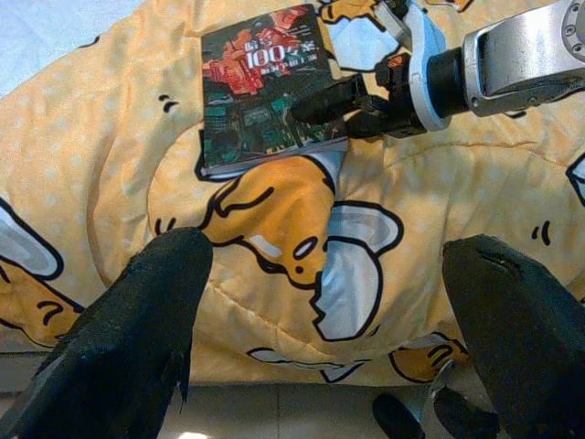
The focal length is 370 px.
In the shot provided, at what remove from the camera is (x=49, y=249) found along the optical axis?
350 mm

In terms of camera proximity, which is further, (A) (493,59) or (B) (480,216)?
(B) (480,216)

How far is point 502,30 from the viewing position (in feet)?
0.770

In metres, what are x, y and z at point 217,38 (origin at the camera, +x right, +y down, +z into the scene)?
(-0.092, -0.213, 0.436)

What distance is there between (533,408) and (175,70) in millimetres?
436

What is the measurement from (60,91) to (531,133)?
0.503 meters

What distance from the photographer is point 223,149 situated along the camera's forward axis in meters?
0.367

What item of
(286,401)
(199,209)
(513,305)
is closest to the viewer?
(513,305)

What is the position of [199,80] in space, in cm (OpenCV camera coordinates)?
(-10.6, -15.7, 41.6)

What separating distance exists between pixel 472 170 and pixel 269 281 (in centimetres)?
23.0

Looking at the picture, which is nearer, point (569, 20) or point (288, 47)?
point (569, 20)

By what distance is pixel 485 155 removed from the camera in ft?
1.257

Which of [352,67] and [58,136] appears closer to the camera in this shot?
[58,136]

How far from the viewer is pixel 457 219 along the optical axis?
369 mm

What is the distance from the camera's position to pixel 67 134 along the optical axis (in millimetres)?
361

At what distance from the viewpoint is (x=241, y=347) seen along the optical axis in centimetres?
41.9

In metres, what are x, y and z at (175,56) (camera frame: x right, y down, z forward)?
(-0.140, -0.191, 0.433)

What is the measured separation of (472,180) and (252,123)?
8.90 inches

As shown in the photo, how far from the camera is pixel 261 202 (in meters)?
0.343

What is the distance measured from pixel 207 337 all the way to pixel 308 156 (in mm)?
237

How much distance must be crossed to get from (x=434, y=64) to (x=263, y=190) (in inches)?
6.73

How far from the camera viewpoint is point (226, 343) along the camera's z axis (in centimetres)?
42.2

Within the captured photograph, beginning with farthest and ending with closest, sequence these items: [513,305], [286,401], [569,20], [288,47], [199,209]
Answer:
[286,401] > [288,47] > [199,209] > [569,20] > [513,305]
